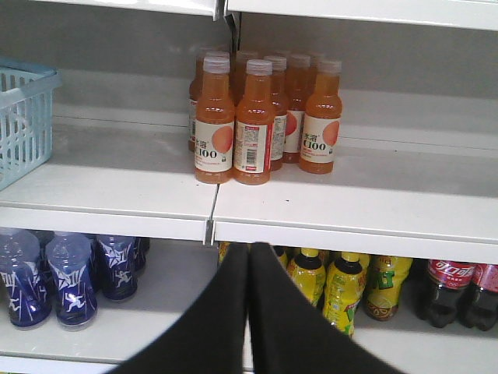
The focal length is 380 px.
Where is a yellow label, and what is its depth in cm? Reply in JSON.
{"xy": [343, 287], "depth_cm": 65.6}
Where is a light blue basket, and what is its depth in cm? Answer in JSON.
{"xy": [21, 93], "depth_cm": 55.5}
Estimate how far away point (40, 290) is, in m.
0.700
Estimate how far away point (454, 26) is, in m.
0.409
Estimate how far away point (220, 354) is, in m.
0.063
